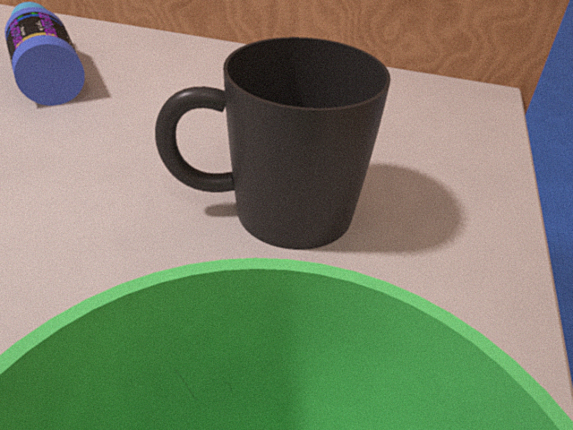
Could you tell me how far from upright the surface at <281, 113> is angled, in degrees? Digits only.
2
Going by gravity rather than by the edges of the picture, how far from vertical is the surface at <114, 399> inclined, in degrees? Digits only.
6
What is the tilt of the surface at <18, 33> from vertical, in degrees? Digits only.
55
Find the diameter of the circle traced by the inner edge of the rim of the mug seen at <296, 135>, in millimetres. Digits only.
71
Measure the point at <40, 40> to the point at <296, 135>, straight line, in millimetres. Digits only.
216
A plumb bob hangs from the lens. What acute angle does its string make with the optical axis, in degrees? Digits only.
50
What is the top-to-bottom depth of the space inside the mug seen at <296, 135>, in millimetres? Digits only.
77
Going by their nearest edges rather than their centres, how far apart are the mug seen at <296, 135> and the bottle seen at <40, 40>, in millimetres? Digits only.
136
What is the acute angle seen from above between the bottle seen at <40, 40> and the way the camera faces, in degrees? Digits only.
29
